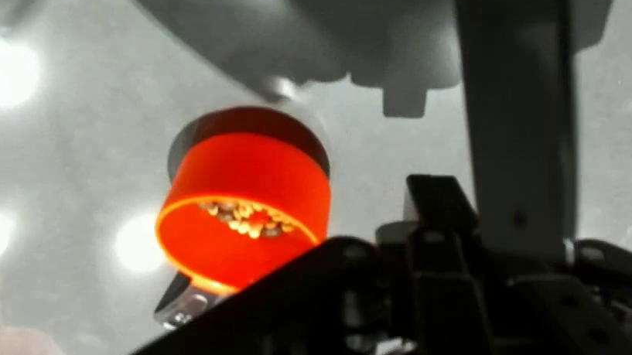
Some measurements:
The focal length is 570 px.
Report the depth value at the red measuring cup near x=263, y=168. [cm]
19.3 cm

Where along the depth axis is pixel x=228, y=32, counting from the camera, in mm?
198 mm

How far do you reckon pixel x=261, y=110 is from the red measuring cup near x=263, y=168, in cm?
3.2 cm

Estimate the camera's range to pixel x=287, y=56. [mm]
203 mm

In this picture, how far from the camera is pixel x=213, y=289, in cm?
23.3 cm

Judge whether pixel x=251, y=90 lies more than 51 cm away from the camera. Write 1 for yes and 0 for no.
0

